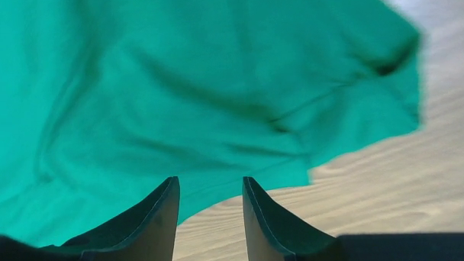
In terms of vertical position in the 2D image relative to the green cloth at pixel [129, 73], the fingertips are further down.
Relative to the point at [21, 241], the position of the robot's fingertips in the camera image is higher.
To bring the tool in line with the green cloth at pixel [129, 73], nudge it left.
